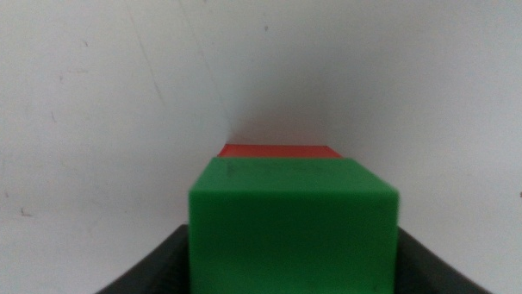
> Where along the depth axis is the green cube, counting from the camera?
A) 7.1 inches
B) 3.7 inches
B) 3.7 inches
